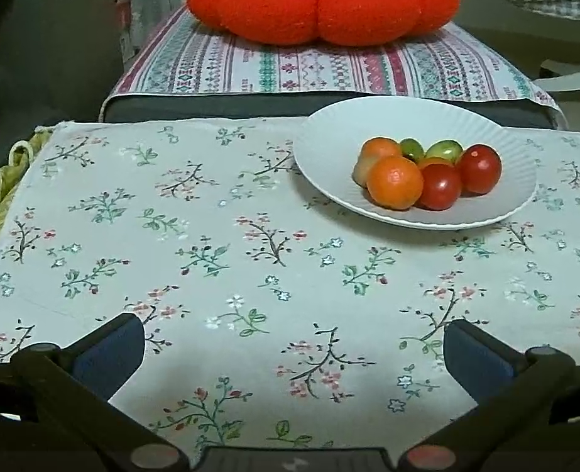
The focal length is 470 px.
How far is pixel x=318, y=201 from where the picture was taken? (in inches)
15.4 in

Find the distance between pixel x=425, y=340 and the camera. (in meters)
0.281 m

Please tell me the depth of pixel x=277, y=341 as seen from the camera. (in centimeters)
28.2 cm

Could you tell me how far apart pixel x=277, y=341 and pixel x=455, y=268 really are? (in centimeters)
14.3 cm

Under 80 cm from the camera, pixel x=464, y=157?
Yep

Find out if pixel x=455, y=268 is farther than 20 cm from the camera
Yep

